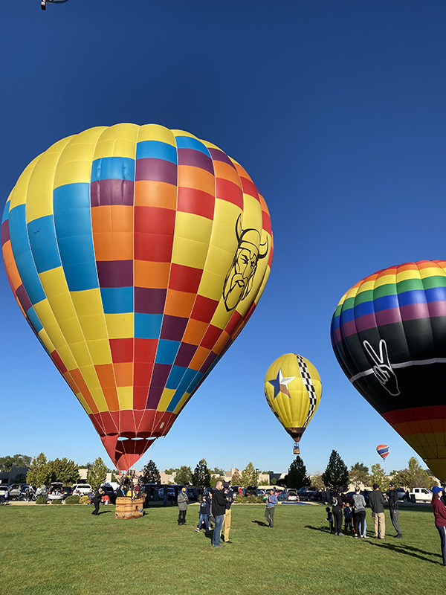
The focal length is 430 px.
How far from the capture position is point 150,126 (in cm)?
1811

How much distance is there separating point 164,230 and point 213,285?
291 centimetres

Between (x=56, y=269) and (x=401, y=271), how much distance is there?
19100mm

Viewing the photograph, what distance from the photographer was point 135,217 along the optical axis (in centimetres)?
1523

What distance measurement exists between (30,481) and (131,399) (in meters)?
43.4

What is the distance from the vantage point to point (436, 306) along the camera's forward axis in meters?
22.6

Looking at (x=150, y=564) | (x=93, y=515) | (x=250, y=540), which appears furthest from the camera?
(x=93, y=515)

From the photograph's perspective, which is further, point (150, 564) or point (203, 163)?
point (203, 163)

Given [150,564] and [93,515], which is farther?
[93,515]

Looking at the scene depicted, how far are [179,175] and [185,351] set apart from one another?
21.9 feet

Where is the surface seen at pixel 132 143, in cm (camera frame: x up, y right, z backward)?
(594, -350, -1648)

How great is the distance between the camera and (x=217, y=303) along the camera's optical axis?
55.5 feet

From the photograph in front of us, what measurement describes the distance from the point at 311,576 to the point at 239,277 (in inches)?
447

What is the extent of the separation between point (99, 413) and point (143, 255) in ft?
19.2

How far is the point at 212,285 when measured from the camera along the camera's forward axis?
16.6 m

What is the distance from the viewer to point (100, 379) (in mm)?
15109

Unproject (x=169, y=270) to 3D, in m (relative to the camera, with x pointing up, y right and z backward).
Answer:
(0.99, -1.97, -15.59)

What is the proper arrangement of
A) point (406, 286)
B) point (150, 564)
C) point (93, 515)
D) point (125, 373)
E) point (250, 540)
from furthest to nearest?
point (406, 286) → point (93, 515) → point (125, 373) → point (250, 540) → point (150, 564)

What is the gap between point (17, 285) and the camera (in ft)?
56.0

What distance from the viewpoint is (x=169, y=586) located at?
7.26 m

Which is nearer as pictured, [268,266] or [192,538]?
[192,538]

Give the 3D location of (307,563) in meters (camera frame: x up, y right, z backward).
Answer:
(-5.85, 1.86, -9.38)

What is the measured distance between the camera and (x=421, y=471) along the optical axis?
73.9 metres
